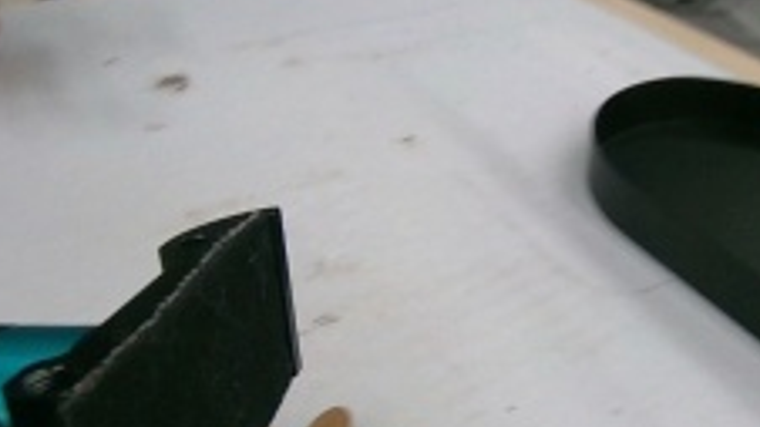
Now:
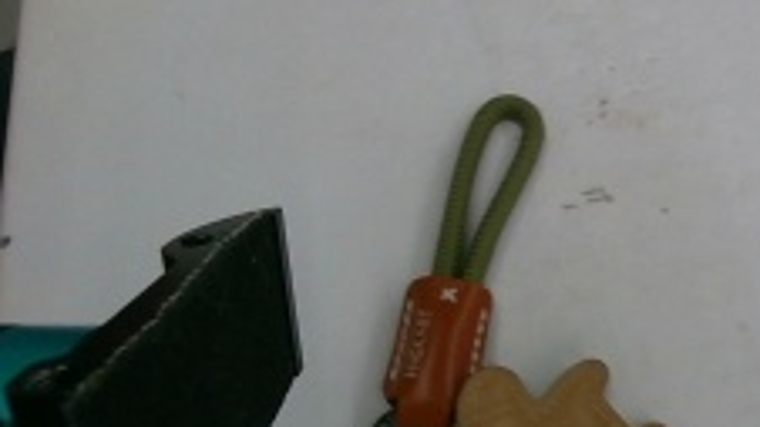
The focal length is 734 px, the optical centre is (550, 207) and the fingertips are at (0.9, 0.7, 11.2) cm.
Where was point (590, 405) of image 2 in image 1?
out of view
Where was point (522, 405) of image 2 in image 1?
out of view
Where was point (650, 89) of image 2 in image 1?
[354, 247]
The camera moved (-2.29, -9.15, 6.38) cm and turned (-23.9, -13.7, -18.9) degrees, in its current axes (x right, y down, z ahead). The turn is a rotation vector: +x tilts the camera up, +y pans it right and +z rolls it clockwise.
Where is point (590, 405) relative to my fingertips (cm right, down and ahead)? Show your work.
Match in image 1: out of view, so can't triangulate
Depth by eye ≈ 18.2 cm
Right of the camera = (x - centre x) * depth / focal length = (590 - 550) * 18.2 / 734 = 1.0 cm
Down from the camera = (y - centre y) * depth / focal length = (405 - 207) * 18.2 / 734 = 4.9 cm
Offset = (right, down, depth) - fingertips = (1.0, 4.9, 18.2) - (0.9, 0.7, 11.2) = (0.1, 4.2, 7.0) cm
Between the fingers? no
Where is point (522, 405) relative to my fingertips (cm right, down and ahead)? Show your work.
Match in image 1: out of view, so can't triangulate
Depth by eye ≈ 17.6 cm
Right of the camera = (x - centre x) * depth / focal length = (522 - 550) * 17.6 / 734 = -0.7 cm
Down from the camera = (y - centre y) * depth / focal length = (405 - 207) * 17.6 / 734 = 4.7 cm
Offset = (right, down, depth) - fingertips = (-0.7, 4.7, 17.6) - (0.9, 0.7, 11.2) = (-1.6, 4.0, 6.4) cm
Between the fingers? no
